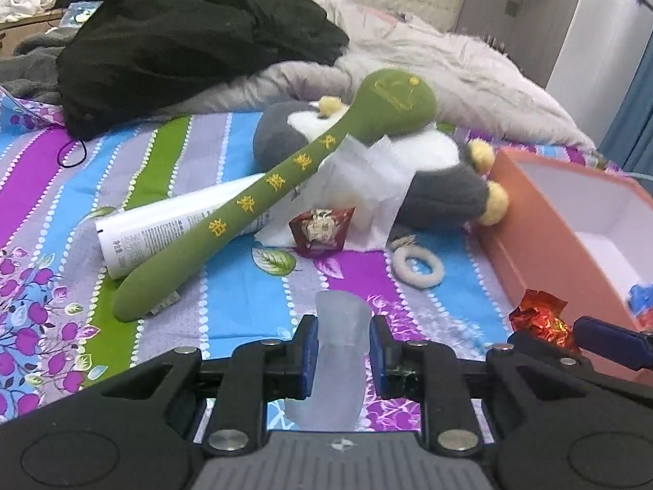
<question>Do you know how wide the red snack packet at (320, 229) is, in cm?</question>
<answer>5.6</answer>
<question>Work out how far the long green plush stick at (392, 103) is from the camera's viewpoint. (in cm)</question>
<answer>44.0</answer>
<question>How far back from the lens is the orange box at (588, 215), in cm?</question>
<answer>56.1</answer>
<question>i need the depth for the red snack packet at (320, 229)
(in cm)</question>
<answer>39.1</answer>
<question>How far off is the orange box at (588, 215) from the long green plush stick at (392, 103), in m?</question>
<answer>0.394</answer>
